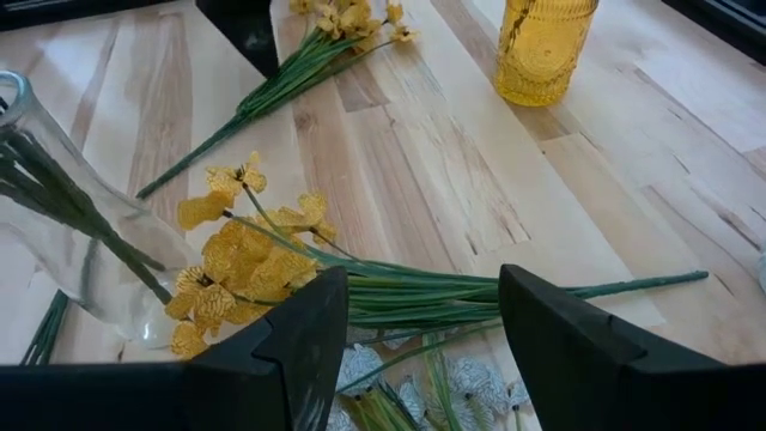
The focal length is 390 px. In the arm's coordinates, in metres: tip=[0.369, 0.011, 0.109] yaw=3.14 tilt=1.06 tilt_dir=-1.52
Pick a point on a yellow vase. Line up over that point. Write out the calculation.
Yellow vase: pixel (546, 24)
Where the gripper would land: (424, 393)
Gap right in the image ≈ 0.106 m
Gap up in the image ≈ 0.235 m
Image right, in the arm's axes = (cos(yaw), sin(yaw)) = (cos(3.14), sin(3.14)) = (-1.000, 0.002)
Image up, in the arm's axes = (-sin(yaw), cos(yaw)) = (-0.002, -1.000)
Move = gap right × image right + gap up × image up = 0.106 × (-1.000, 0.002) + 0.235 × (-0.002, -1.000) = (-0.106, -0.235) m
Goal = tip + move = (0.369, 0.011) + (-0.106, -0.235) = (0.263, -0.224) m
Distance to move = √((-0.106)² + (-0.235)²) = 0.258 m
Lined up already (within 0.02 m)? 0.258 ≥ 0.02, so no
